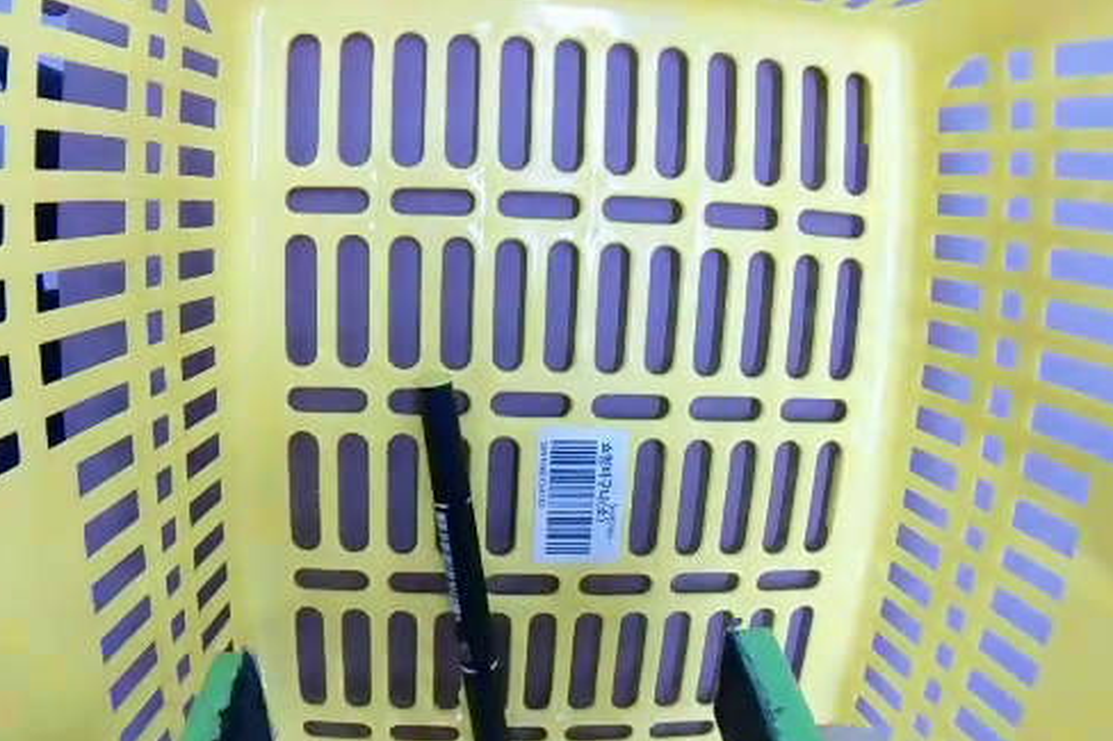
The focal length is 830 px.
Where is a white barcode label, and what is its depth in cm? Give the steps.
Location: (573, 500)
Endpoints: (538, 494), (624, 498)
Size in the image = sqrt((624 - 538)^2 + (498 - 494)^2) = 86 px
Actual size ≈ 2.5 cm
Depth = focal length * actual size / size in the image = 830 * 2.5 / 86 = 24.1 cm
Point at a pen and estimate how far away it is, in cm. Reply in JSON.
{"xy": [461, 577], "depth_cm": 22.1}
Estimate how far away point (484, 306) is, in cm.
21.5
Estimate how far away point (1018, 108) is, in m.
0.161
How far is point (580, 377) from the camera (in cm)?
22.0
